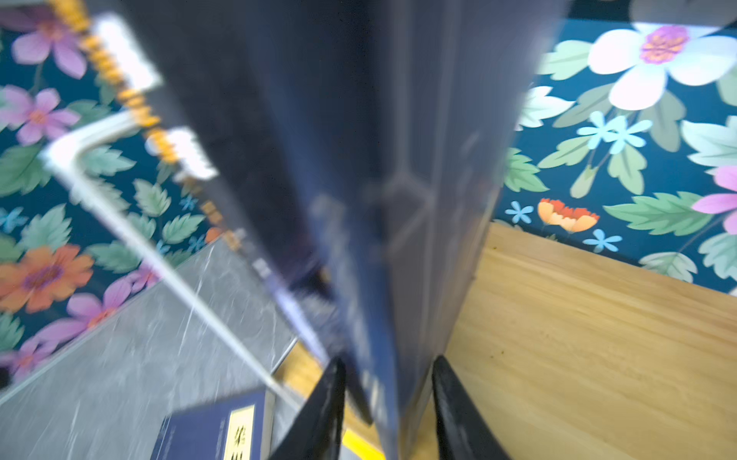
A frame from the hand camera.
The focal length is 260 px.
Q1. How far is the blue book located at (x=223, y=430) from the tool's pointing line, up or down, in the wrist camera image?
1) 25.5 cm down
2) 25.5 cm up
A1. 1

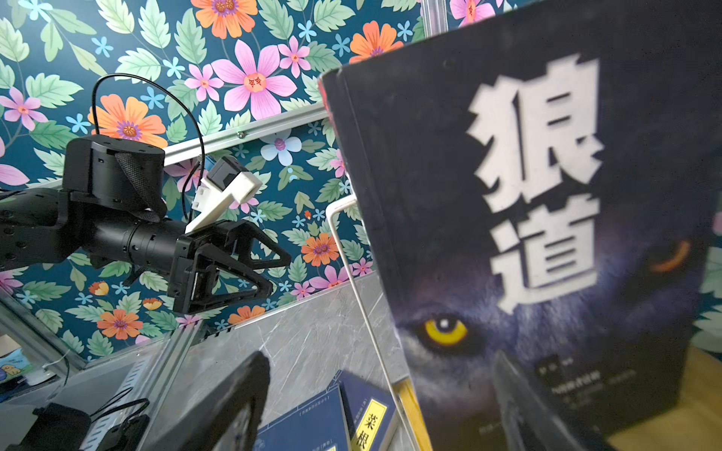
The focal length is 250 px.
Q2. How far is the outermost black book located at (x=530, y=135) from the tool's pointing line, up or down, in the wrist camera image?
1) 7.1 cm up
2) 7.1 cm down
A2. 1

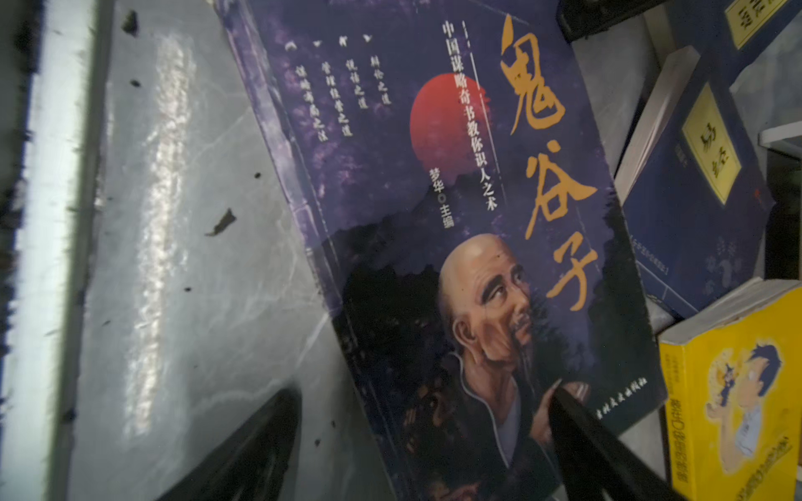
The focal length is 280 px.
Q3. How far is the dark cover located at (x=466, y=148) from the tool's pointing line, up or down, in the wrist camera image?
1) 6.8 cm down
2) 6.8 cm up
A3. 2

